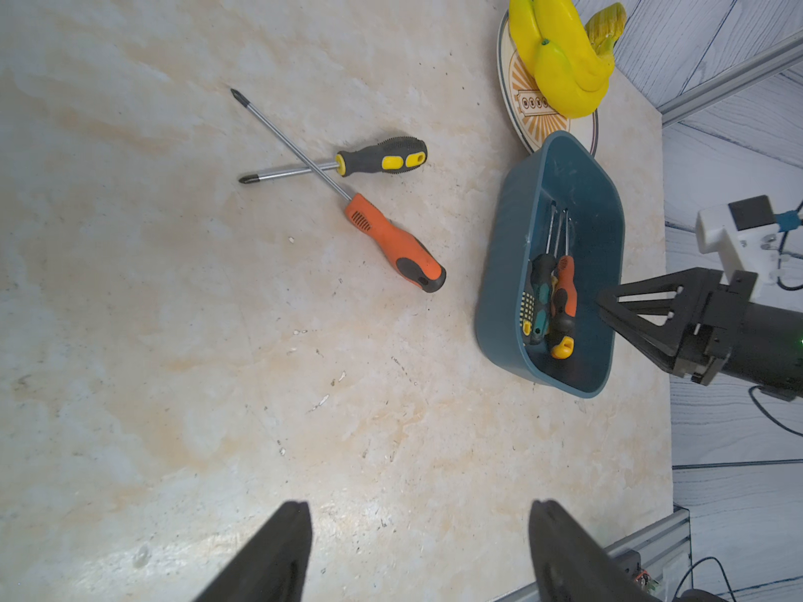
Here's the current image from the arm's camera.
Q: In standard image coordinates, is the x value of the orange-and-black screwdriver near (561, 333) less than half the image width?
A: No
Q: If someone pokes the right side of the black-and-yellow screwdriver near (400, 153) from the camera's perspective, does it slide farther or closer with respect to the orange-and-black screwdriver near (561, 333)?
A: Farther
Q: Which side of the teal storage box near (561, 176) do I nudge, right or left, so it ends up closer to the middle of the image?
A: Right
